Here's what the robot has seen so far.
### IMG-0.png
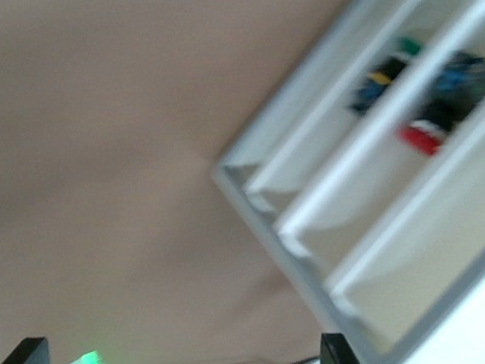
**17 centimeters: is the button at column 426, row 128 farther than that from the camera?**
yes

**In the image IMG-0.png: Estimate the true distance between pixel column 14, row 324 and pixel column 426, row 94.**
~48 centimeters

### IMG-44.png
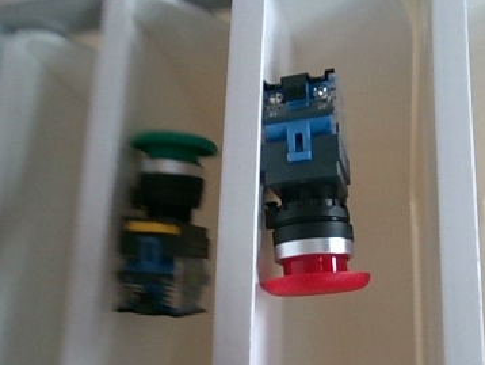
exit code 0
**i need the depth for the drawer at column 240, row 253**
~16 centimeters

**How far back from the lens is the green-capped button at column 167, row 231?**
~21 centimeters

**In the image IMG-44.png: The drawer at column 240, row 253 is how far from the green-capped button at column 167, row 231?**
~6 centimeters

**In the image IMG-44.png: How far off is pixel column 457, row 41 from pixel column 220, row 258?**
~11 centimeters

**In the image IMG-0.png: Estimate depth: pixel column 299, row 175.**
~43 centimeters

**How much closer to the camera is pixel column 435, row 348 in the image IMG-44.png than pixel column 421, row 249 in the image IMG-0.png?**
14 centimeters

